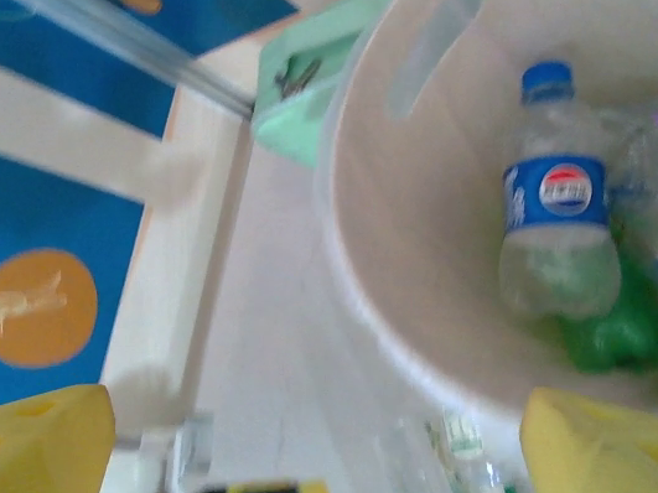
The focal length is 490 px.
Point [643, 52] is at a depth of 0.32 meters.
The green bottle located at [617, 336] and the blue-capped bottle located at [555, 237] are 0.08 meters apart.
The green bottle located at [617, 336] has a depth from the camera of 0.30 meters.
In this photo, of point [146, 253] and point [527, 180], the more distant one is point [146, 253].
